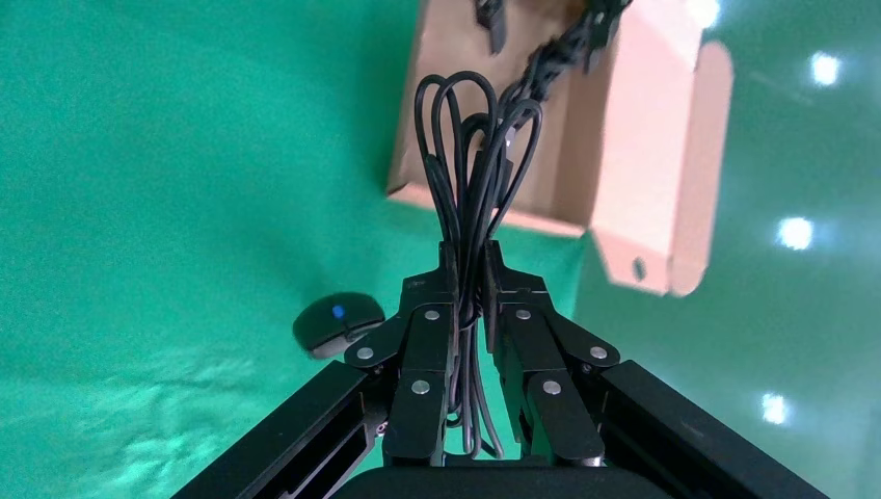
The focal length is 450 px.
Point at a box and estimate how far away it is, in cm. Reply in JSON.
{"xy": [622, 177], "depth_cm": 49.6}
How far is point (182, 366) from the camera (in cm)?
33.8
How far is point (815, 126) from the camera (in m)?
0.635
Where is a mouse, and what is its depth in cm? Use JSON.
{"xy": [341, 317], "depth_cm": 37.1}
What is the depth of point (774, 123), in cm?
60.2
